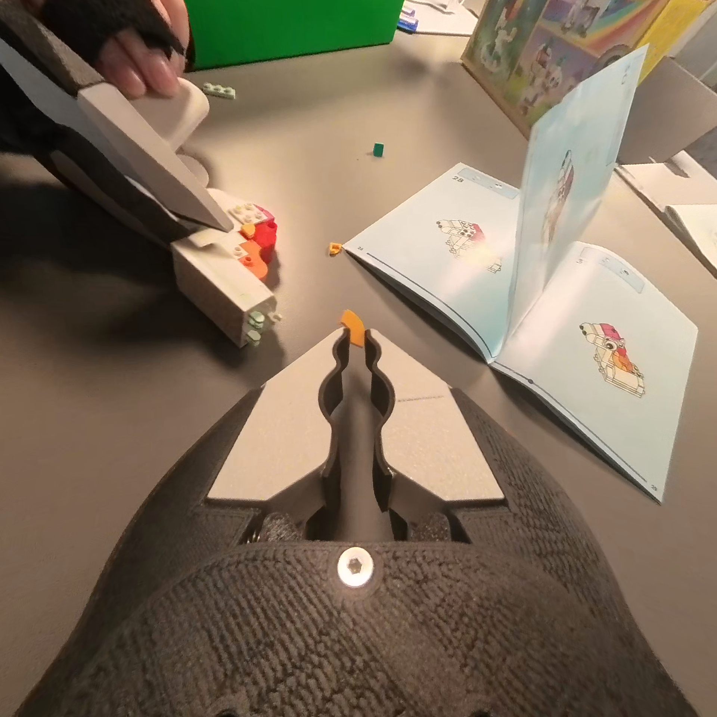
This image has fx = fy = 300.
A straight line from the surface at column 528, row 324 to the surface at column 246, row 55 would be 13.5 in long.
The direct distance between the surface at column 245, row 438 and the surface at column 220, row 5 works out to 13.6 in.
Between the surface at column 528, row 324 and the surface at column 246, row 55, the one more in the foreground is the surface at column 528, row 324.
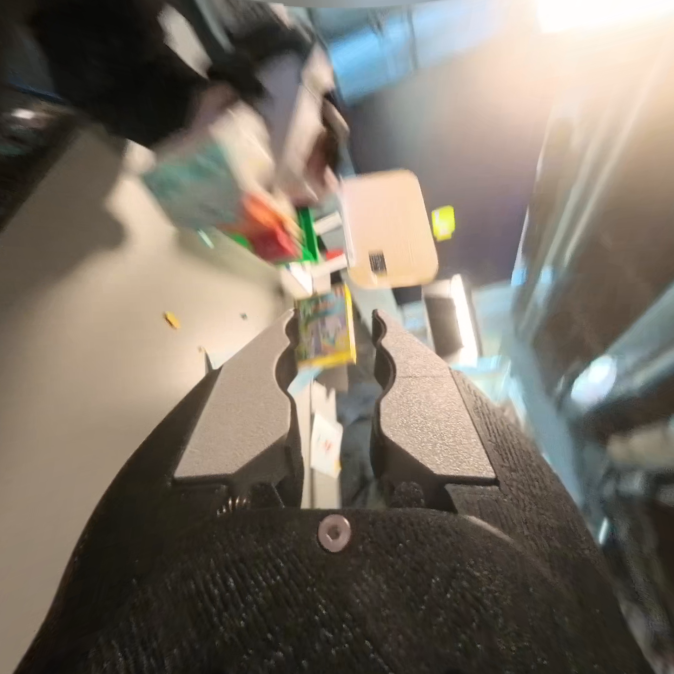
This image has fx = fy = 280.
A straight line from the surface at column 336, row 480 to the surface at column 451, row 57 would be 66.2 in long.
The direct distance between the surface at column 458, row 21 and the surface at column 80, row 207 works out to 120.1 in.
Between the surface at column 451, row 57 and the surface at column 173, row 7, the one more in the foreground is the surface at column 173, row 7.
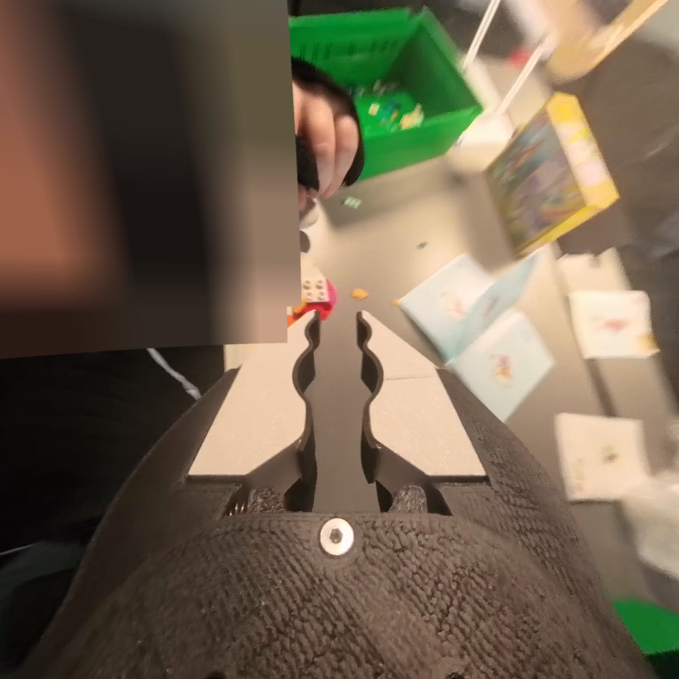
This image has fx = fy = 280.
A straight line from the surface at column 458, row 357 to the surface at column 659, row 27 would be 182.0 in long.
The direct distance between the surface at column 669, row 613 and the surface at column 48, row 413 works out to 30.2 in.
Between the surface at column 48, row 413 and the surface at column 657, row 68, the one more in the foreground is the surface at column 48, row 413.
